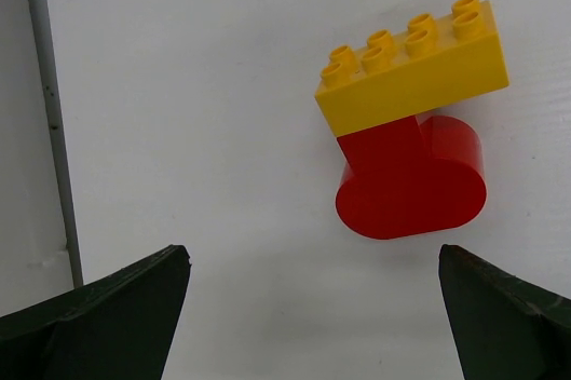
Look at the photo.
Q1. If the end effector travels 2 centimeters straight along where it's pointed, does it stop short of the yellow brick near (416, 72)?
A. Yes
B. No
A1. A

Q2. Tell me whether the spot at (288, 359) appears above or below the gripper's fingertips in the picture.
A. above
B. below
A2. B

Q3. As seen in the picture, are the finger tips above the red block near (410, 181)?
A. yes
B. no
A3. B

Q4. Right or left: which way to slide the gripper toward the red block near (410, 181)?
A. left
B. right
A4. B

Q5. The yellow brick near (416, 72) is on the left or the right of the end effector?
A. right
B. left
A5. A

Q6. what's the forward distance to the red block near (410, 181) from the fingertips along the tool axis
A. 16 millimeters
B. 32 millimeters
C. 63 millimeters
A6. B

